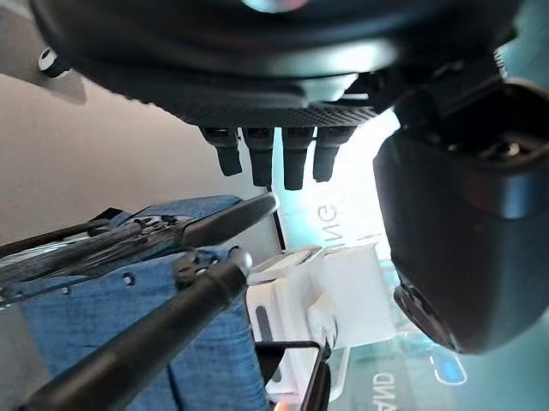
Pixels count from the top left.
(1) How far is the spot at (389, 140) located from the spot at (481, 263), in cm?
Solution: 3.7 centimeters.
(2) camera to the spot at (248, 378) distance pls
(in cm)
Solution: 26.9 centimeters.
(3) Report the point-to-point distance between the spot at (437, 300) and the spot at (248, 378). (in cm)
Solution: 25.5 centimeters.
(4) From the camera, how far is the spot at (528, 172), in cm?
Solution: 4.8 centimeters.
